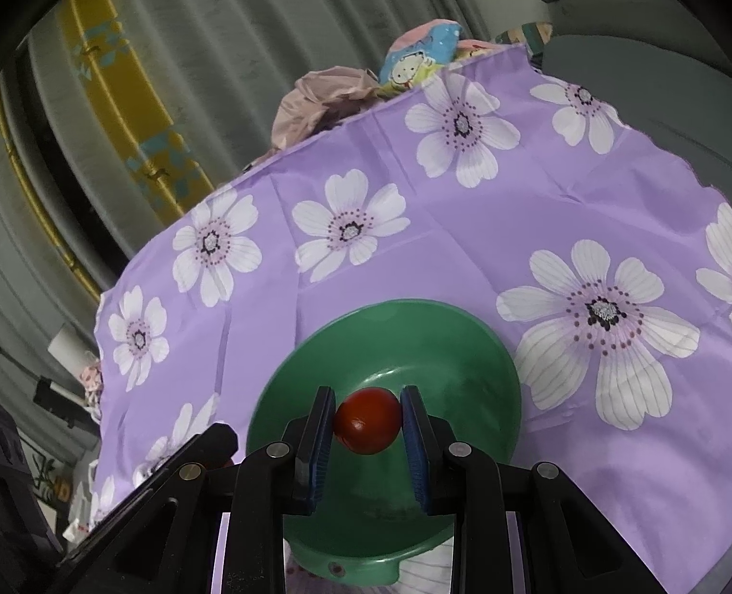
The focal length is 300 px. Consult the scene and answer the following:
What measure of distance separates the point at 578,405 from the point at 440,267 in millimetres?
247

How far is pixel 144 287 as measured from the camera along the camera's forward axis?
56.7 centimetres

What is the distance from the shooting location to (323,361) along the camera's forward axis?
0.881ft

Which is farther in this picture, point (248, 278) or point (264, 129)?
point (264, 129)

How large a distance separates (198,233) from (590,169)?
780mm

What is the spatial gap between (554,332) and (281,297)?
1.361 feet

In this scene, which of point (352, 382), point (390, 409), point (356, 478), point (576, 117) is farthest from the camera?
point (576, 117)

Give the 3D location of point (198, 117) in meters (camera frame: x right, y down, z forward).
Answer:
(-0.568, -0.628, 0.758)

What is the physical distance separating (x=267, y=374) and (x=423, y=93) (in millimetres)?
545

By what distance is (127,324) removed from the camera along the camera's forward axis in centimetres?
56.9

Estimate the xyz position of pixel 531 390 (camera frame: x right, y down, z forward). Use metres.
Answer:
(0.141, 0.077, 0.213)

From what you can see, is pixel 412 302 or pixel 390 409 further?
pixel 412 302

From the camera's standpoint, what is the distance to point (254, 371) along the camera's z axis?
0.377m

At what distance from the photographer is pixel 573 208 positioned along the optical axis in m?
0.383

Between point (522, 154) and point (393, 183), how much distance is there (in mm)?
266

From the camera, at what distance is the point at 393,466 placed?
0.213m

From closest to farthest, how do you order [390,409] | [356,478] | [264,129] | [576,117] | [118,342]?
[390,409], [356,478], [576,117], [118,342], [264,129]

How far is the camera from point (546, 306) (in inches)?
10.63

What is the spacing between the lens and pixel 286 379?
0.251 m

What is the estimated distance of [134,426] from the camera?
1.368 feet

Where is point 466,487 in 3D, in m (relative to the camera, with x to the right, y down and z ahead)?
(0.025, 0.046, 0.058)

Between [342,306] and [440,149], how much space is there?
36.8cm
